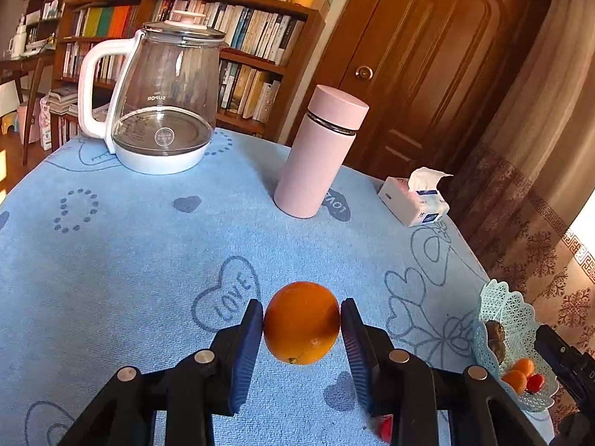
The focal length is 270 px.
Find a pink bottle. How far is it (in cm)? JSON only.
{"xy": [329, 126], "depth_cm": 26.7}
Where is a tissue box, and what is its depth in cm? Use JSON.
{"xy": [413, 208], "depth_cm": 42.6}
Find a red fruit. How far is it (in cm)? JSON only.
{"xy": [385, 433], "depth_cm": 16.3}
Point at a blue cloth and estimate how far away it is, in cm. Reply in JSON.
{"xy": [100, 267], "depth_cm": 18.1}
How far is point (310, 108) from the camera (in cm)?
26.7
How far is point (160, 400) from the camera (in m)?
0.06
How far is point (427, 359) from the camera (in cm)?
24.6
